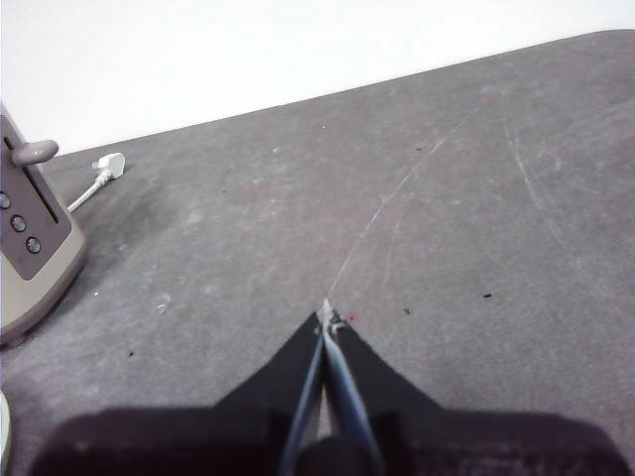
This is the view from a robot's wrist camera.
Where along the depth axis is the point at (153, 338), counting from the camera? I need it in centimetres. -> 33.1
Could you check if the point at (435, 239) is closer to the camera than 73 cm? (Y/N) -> Y
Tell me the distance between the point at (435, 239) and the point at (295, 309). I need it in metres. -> 0.125
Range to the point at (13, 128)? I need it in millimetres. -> 367
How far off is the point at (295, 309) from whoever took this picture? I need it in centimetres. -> 32.4
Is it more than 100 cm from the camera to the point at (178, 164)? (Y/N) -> N
